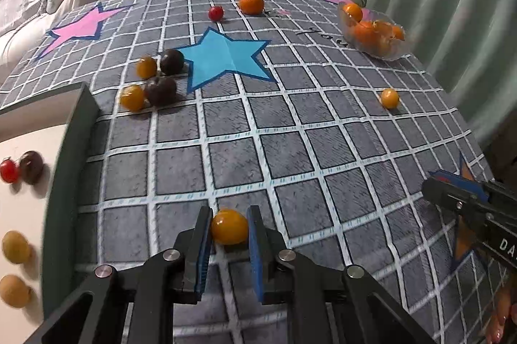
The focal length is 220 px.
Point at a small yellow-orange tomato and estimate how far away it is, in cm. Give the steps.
Location: (229, 226)
Edges: (228, 246), (232, 209)
Size in pixels = √((232 − 228)² + (246 − 209)²) = 37 px
Actual size ≈ 2.0 cm
Distance from the camera = focal length × actual size / size in pixels = 220 × 2.0 / 37 = 11.9 cm
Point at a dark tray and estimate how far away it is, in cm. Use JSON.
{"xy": [71, 139], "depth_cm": 13.9}
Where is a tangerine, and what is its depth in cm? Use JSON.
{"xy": [252, 4], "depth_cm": 28.0}
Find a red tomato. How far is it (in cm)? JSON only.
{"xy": [216, 13], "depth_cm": 27.1}
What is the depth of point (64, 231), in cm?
11.4
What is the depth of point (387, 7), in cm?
58.4
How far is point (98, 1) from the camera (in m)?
0.394
